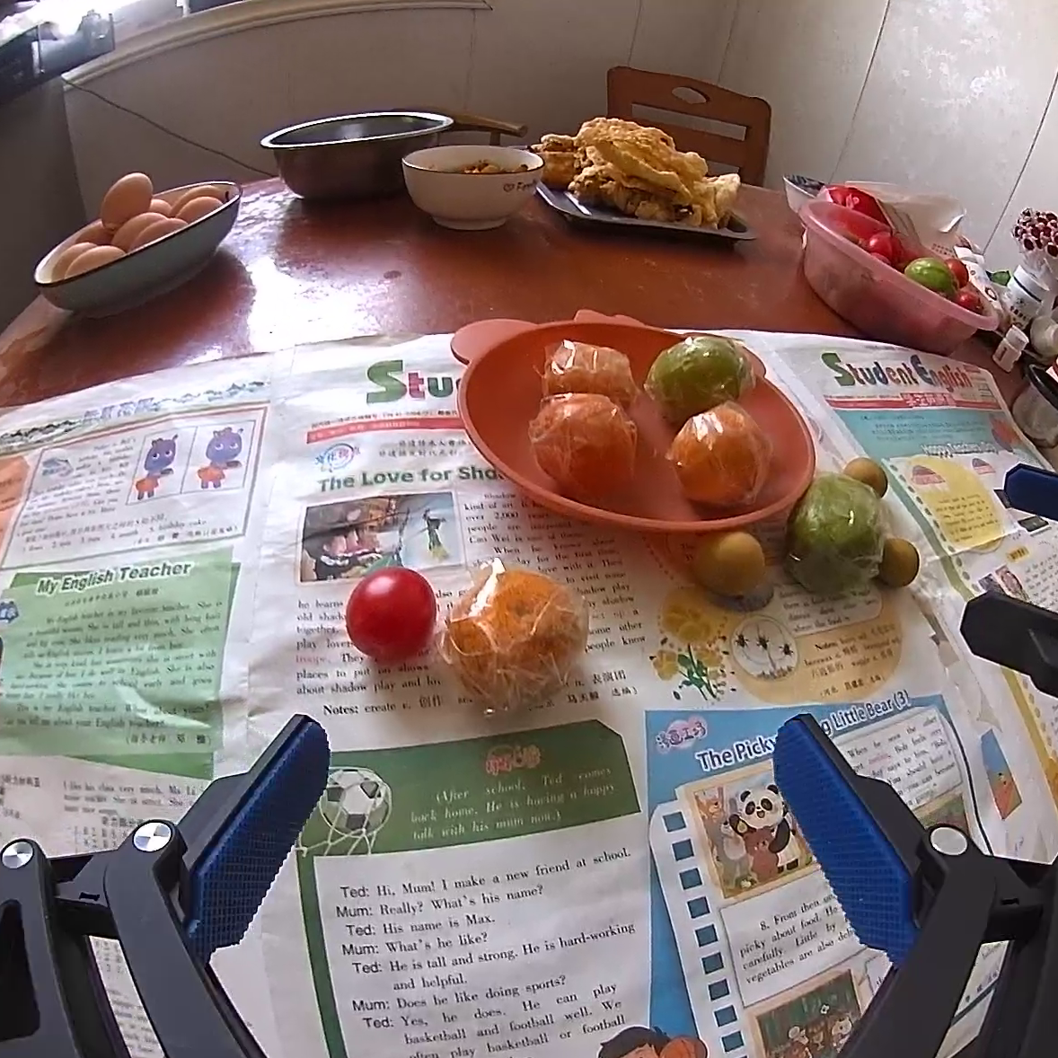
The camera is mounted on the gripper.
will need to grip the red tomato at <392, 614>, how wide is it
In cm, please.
Probably around 2.8 cm.

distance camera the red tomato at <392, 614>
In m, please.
0.159 m, roughly.

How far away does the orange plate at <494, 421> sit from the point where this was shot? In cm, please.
The depth is 21.8 cm.

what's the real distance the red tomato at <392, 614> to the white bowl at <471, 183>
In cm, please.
I'd say 33.8 cm.

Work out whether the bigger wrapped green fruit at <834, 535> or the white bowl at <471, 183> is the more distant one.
Farther: the white bowl

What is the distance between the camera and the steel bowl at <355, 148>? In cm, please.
Around 34.1 cm.

